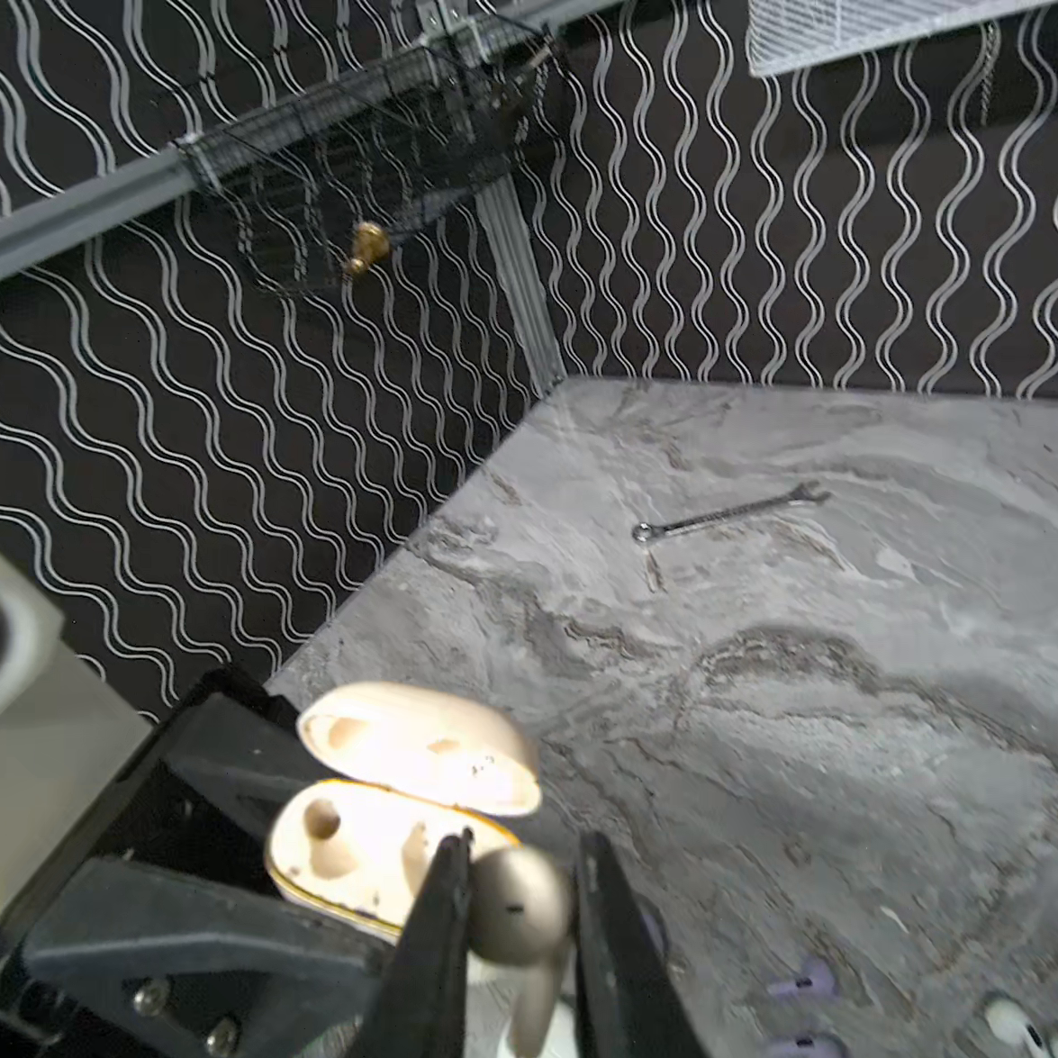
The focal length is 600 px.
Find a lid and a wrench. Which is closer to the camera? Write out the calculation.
Lid: at (419, 740), depth: about 12.2 cm
Wrench: at (646, 534), depth: about 58.3 cm
Compare the depths: 12.2 < 58.3
Answer: lid
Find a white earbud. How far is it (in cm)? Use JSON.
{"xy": [1007, 1018], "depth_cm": 26.7}
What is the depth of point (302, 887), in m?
0.116
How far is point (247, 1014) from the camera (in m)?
0.144
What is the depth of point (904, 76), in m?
0.508
